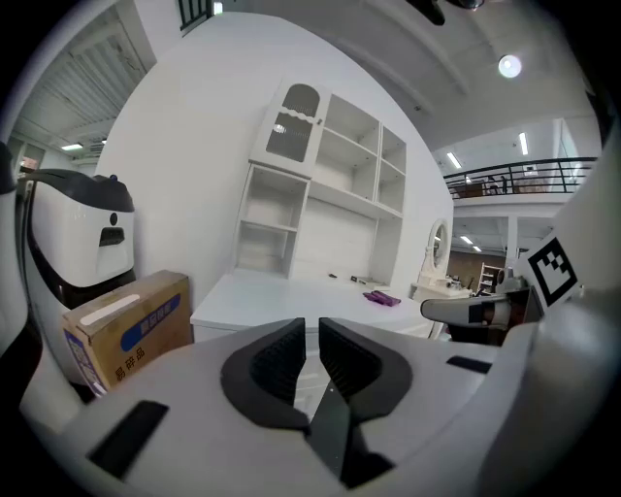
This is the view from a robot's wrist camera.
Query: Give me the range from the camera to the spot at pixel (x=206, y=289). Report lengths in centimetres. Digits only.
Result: 72.1
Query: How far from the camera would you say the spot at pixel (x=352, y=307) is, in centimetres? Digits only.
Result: 51.2
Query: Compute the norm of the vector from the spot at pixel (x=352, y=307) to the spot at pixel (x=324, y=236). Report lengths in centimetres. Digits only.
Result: 55.2
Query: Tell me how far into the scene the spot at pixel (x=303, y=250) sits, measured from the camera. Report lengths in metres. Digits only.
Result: 0.927
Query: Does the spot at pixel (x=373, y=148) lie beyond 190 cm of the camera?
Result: no
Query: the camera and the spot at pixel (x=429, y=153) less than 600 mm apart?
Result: no
